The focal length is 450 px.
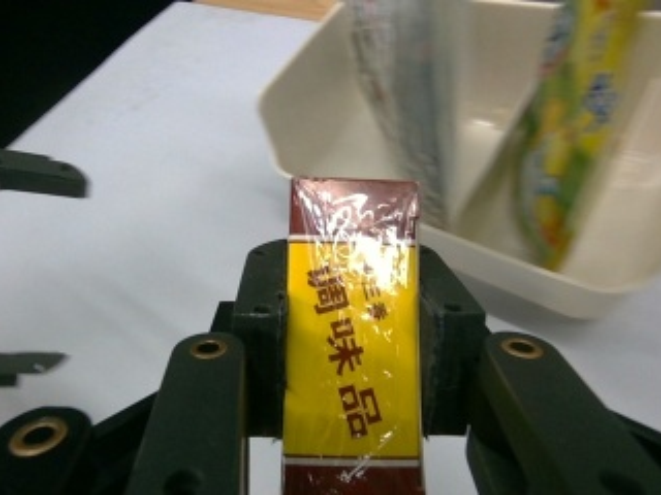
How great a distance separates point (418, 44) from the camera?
18.1 cm

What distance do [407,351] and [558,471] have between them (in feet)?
0.12

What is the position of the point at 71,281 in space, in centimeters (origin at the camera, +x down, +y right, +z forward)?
(2.8, -21.3, 35.4)

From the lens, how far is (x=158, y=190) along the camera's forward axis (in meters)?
0.39

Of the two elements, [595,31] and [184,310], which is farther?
[184,310]

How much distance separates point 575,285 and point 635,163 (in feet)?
0.43

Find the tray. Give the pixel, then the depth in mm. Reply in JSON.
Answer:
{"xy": [505, 275], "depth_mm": 243}

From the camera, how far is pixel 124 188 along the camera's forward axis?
40.2 cm

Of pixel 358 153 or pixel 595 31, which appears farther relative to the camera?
pixel 358 153

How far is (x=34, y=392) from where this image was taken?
0.30m

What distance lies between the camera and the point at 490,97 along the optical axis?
325 millimetres

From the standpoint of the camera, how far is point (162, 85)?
1.583 feet

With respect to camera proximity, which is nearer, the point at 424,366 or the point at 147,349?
the point at 424,366

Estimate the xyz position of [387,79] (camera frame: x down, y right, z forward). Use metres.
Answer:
(-0.082, 0.027, 0.221)

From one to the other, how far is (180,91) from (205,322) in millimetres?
282

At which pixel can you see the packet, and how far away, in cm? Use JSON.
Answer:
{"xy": [352, 341], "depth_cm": 8.5}

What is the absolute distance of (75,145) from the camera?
458 mm

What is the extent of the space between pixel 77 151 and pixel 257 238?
0.26 meters

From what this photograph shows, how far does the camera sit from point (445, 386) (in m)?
0.08
